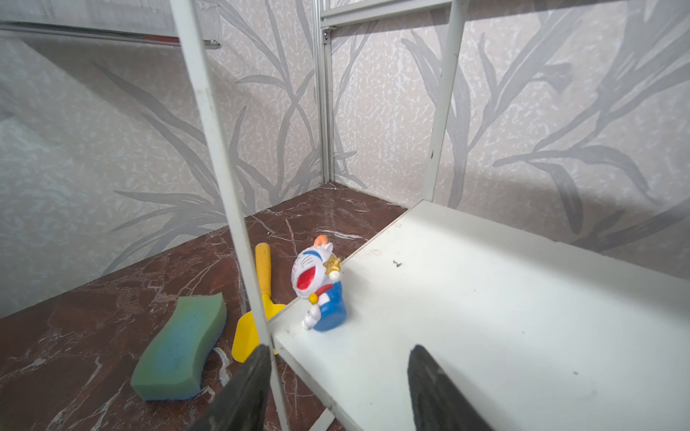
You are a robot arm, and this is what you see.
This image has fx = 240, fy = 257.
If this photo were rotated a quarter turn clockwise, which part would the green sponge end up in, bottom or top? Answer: top
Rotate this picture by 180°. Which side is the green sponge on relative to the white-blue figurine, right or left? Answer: right
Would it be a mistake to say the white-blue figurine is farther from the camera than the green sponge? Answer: yes
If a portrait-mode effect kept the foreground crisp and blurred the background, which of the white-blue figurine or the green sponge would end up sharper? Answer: the white-blue figurine
